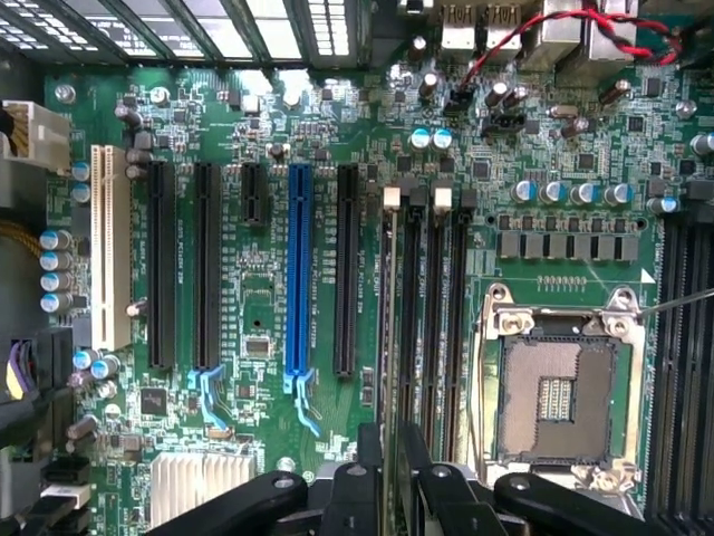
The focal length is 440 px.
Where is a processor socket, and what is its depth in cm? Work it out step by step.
Location: (556, 393)
Opposite edges: (472, 380), (643, 389)
Size in the image = √((643 - 472)² + (389 - 380)²) = 171 px
Actual size ≈ 7.9 cm
Depth = focal length · actual size / size in the image = 440 · 7.9 / 171 = 20.3 cm
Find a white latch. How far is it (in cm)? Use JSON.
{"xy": [392, 197], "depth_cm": 17.6}
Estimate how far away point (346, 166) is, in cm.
18.4
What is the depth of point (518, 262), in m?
0.196
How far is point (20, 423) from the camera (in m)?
0.143
